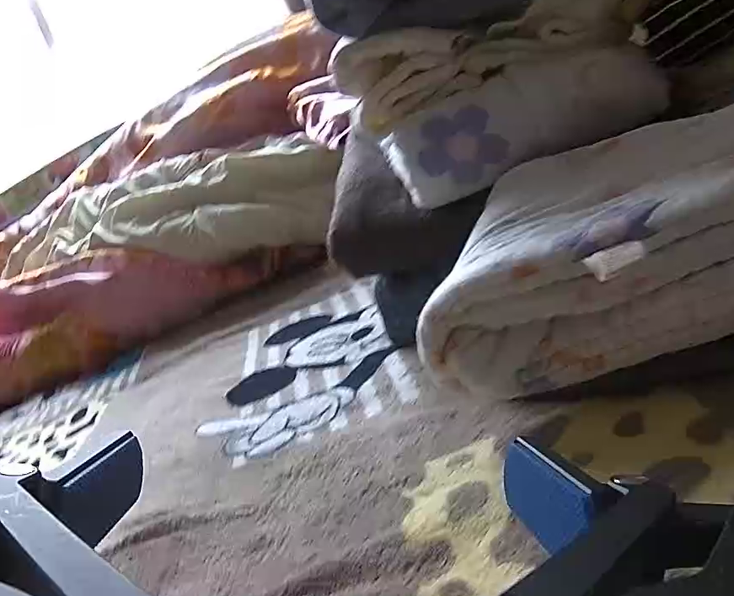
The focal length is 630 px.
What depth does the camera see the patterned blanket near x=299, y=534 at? The patterned blanket near x=299, y=534 sits about 0.291m away.
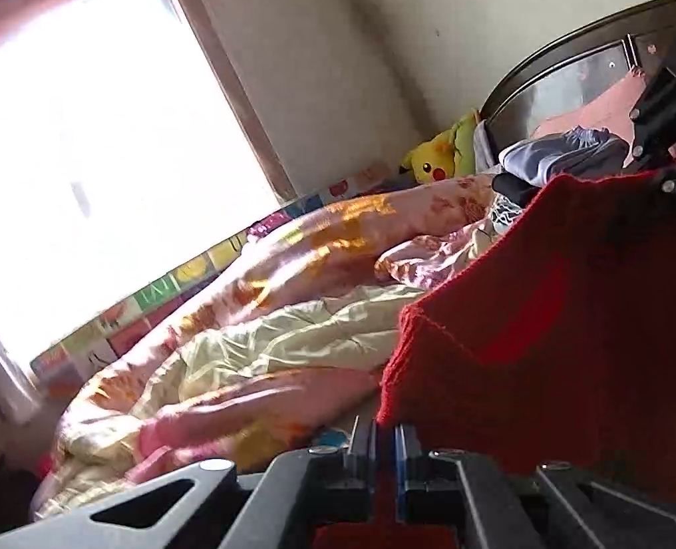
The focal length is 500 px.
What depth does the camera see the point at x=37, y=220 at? The point at x=37, y=220 sits about 1.724m away.
